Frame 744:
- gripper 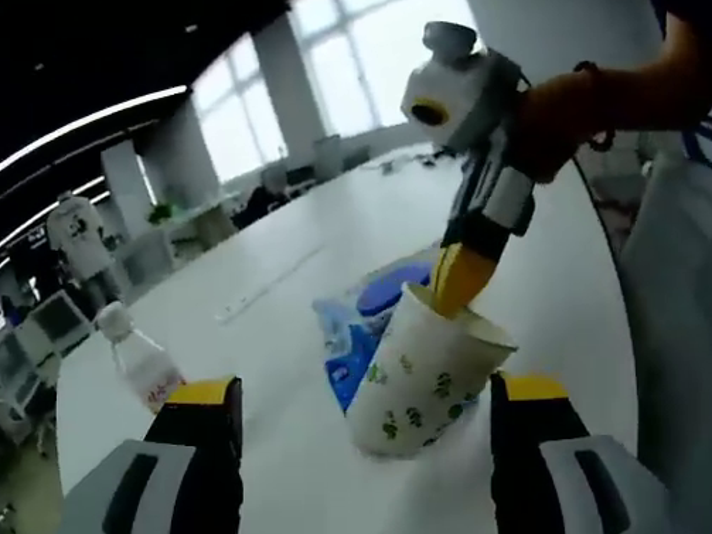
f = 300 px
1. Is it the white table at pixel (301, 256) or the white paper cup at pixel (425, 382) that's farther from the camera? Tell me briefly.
The white table lies farther out.
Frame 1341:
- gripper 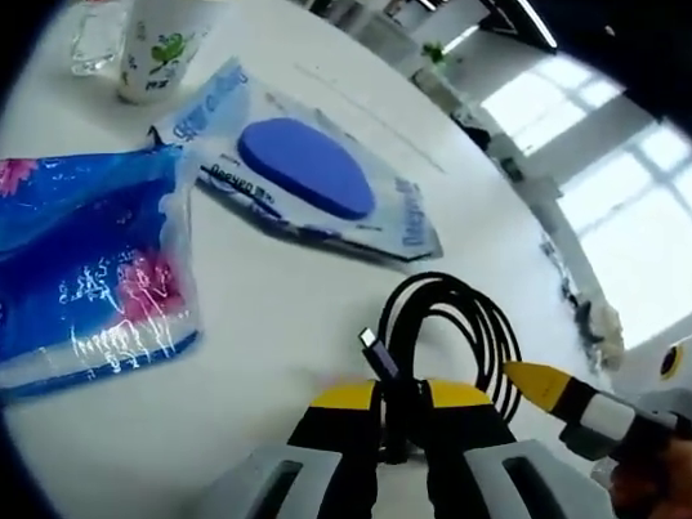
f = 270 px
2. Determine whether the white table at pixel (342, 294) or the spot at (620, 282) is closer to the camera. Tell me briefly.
The white table at pixel (342, 294) is in front.
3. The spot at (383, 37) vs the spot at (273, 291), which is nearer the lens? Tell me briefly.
the spot at (273, 291)
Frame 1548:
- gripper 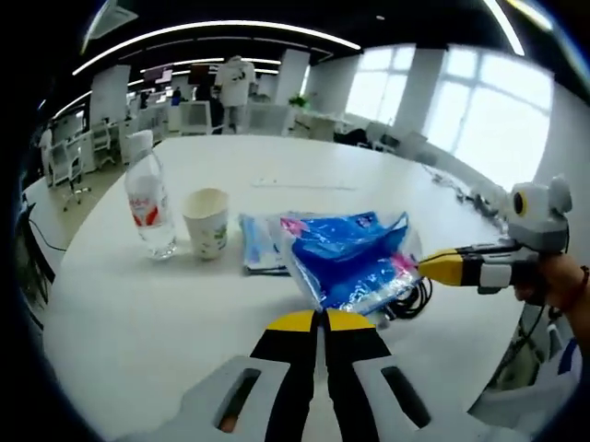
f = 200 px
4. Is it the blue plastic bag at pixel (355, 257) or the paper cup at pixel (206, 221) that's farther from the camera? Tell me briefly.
The paper cup, I'd say.
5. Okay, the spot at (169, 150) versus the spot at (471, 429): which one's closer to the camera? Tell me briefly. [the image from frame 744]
The spot at (471, 429) is nearer.
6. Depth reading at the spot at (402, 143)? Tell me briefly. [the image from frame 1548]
I'd say 206 centimetres.
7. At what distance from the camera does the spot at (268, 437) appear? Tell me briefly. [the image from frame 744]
It's about 26 centimetres away.
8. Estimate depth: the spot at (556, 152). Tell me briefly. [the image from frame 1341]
I'd say 218 centimetres.
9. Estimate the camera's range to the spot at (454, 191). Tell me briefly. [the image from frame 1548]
The camera is 95 centimetres from the spot at (454, 191).
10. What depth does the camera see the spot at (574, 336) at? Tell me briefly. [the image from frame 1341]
Roughly 56 centimetres from the viewpoint.
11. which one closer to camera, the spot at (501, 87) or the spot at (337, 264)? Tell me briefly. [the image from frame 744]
Pretty sure it's the spot at (501, 87).
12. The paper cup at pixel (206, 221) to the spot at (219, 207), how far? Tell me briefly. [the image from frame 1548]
Close to 5 centimetres.
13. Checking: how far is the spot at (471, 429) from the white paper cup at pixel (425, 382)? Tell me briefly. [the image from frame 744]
The distance is about 12 centimetres.
